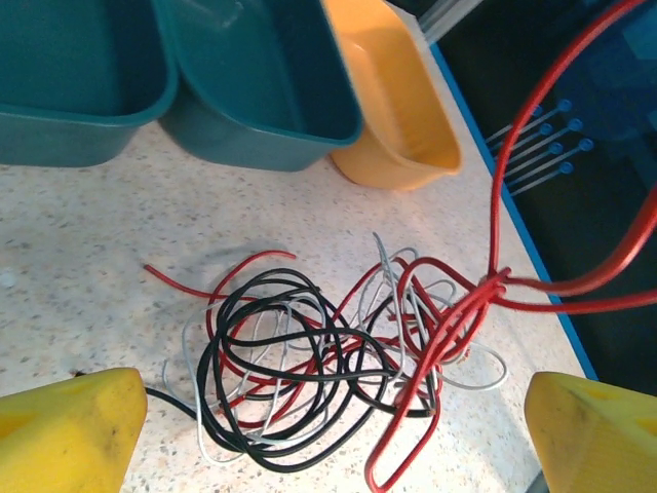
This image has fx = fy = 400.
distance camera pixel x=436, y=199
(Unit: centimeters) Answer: 50.9 centimeters
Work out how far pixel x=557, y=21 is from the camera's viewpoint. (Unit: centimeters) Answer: 63.6 centimeters
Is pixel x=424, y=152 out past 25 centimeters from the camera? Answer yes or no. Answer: yes
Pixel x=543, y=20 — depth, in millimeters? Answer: 650 millimeters
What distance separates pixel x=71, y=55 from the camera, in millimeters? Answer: 260 millimeters
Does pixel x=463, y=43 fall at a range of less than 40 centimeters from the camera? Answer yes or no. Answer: no
